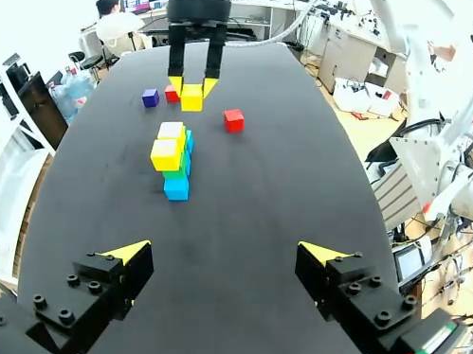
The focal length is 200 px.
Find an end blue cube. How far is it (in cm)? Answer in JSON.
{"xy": [174, 186], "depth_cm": 27.5}
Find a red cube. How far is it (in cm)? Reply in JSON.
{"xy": [234, 117], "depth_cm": 36.0}
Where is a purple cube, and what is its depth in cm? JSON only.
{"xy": [150, 97], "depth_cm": 41.1}
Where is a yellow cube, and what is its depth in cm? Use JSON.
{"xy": [191, 97], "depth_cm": 27.7}
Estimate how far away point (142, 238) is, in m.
0.261
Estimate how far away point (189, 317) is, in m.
0.200
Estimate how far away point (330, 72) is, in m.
1.687
